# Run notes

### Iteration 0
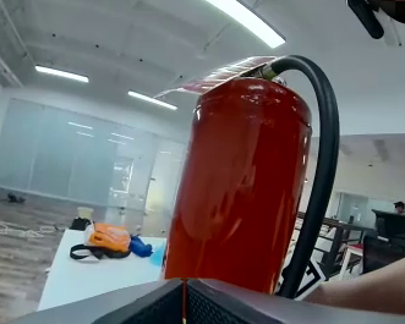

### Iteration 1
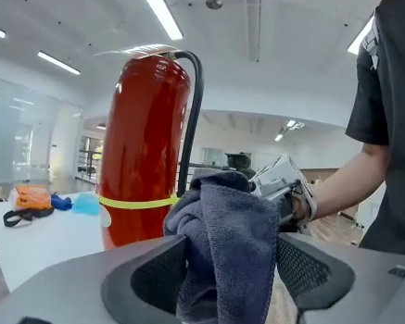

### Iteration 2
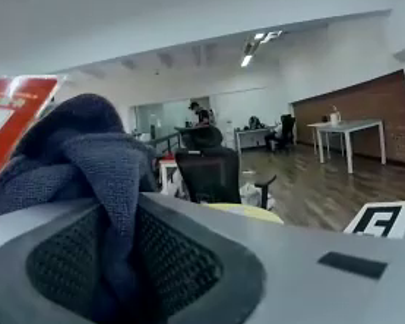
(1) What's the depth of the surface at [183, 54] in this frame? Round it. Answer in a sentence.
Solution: I'd say 5.1 m.
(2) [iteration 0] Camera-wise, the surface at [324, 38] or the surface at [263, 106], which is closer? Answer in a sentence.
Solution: The surface at [263, 106] is closer to the camera.
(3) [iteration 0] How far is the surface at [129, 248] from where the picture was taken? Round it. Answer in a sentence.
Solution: I'd say 0.6 m.
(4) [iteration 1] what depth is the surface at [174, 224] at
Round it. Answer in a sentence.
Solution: It's roughly 0.1 m from the lens.
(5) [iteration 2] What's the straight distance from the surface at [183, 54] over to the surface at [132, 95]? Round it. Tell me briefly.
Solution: Close to 1.7 m.
